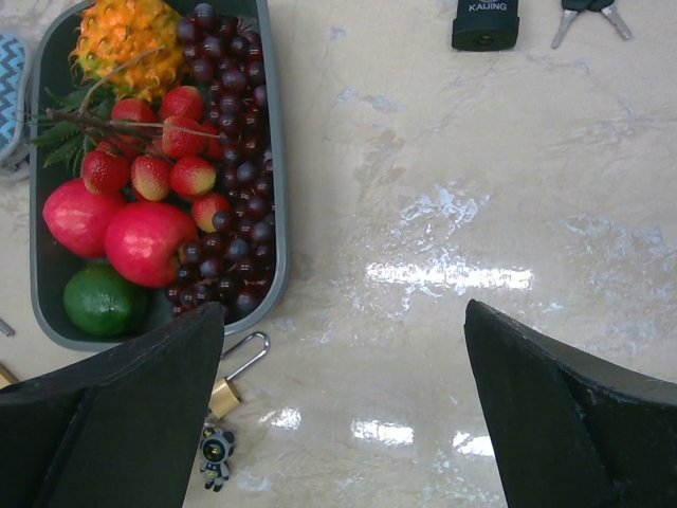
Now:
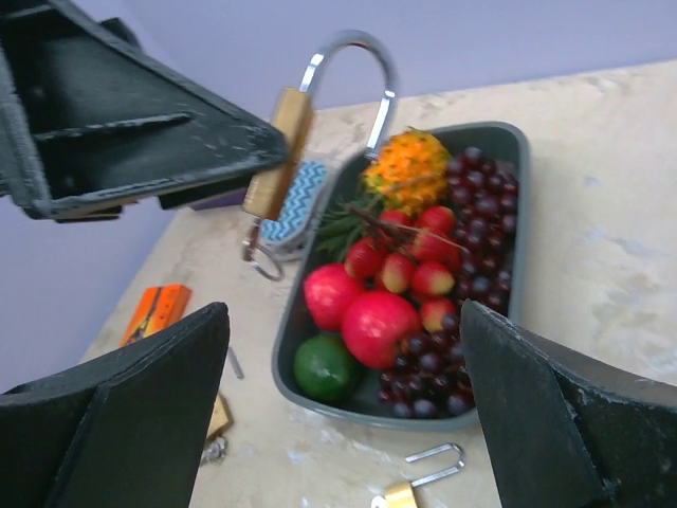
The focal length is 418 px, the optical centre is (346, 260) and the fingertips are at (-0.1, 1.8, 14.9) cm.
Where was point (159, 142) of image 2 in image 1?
out of view
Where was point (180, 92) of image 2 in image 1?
out of view
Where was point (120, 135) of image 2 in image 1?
out of view
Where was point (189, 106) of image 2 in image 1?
out of view
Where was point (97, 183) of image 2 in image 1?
out of view
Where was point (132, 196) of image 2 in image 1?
out of view
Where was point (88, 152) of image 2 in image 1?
out of view
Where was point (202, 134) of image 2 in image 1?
out of view
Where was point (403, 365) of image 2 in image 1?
[186, 276]
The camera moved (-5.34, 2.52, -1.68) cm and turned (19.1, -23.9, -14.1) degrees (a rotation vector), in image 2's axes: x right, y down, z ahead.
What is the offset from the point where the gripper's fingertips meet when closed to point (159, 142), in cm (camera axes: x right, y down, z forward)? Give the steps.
In image 1: out of view, so can't triangulate
Depth ≈ 14.1 cm
Right of the camera = (x − centre x) × depth ÷ focal length = (159 − 346) × 14.1 ÷ 418 = -6.3 cm
Down from the camera = (y − centre y) × depth ÷ focal length = (142 − 260) × 14.1 ÷ 418 = -4.0 cm
Offset = (right, down, depth) − fingertips = (-6.3, -4.0, 14.1) − (-0.1, 1.8, 14.9) = (-6.2, -5.8, -0.8) cm
Would the fingertips close on that exact spot? no
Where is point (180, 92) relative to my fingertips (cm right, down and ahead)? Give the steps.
In image 1: out of view, so can't triangulate
Depth ≈ 14.1 cm
Right of the camera = (x − centre x) × depth ÷ focal length = (180 − 346) × 14.1 ÷ 418 = -5.6 cm
Down from the camera = (y − centre y) × depth ÷ focal length = (92 − 260) × 14.1 ÷ 418 = -5.7 cm
Offset = (right, down, depth) − fingertips = (-5.6, -5.7, 14.1) − (-0.1, 1.8, 14.9) = (-5.5, -7.5, -0.8) cm
Would the fingertips close on that exact spot? no
